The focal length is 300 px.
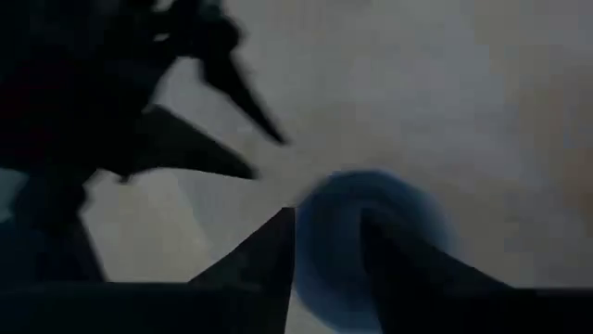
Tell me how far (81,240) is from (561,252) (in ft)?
1.444

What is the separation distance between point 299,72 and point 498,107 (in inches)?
7.08

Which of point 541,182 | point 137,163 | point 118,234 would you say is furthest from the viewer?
point 118,234

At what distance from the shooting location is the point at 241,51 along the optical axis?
0.317 meters

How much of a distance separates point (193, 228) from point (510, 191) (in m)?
0.279

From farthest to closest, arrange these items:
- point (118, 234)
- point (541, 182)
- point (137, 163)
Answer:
point (118, 234) → point (541, 182) → point (137, 163)

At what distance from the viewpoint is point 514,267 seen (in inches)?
8.90

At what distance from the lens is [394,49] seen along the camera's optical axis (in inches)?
11.07

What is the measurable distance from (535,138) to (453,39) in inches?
4.35

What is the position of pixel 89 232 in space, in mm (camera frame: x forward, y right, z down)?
(317, -223, 68)

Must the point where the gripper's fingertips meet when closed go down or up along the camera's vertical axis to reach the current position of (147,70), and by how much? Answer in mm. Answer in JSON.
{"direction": "up", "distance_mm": 65}

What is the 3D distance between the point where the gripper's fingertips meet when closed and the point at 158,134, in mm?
112

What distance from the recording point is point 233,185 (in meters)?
0.290

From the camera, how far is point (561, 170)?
232 millimetres

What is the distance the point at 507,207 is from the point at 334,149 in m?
0.147

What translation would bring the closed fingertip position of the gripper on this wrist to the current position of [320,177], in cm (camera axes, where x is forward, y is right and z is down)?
(16.4, 0.9, -1.0)

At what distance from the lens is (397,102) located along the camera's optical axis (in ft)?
0.890

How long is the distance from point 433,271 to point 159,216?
29.3 centimetres

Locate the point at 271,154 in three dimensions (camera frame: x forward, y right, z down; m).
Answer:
(0.288, -0.026, -0.013)

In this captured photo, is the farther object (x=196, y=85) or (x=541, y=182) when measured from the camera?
(x=196, y=85)

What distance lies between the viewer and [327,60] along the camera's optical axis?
29.4 centimetres

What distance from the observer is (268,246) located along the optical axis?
0.238ft

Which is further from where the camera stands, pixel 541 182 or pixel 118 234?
pixel 118 234

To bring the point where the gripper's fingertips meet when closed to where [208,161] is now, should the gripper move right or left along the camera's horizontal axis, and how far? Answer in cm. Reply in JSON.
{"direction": "left", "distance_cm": 6.5}

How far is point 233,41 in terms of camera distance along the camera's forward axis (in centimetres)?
14.8

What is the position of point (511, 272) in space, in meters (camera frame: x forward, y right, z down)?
(0.226, 0.163, 0.079)

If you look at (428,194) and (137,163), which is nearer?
(137,163)
